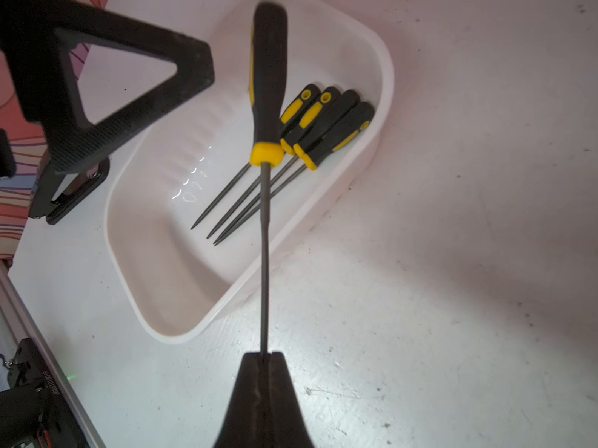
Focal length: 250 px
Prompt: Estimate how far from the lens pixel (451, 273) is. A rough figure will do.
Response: 0.18 m or so.

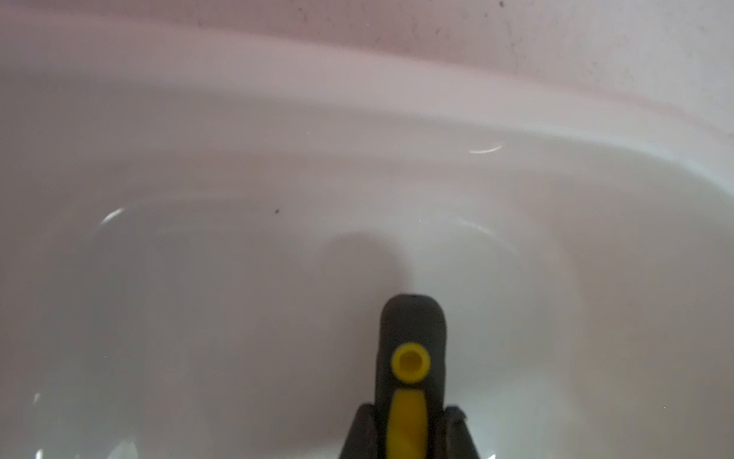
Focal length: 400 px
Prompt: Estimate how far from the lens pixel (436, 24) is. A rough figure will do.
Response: 0.10 m or so.

